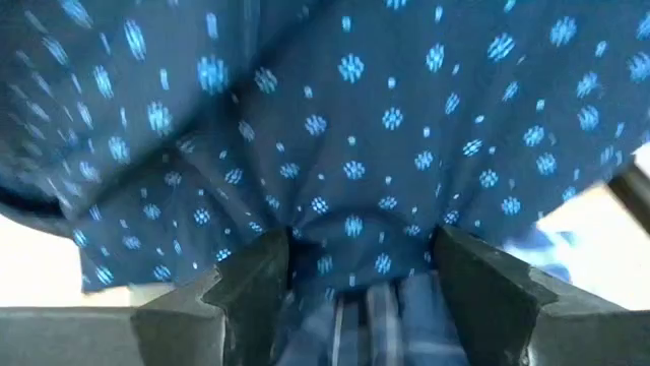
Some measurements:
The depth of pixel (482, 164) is ten centimetres.
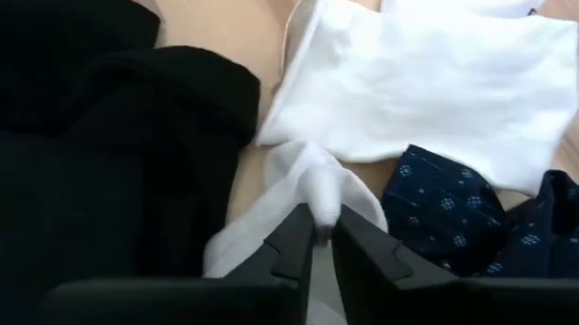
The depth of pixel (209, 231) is thirteen centimetres.
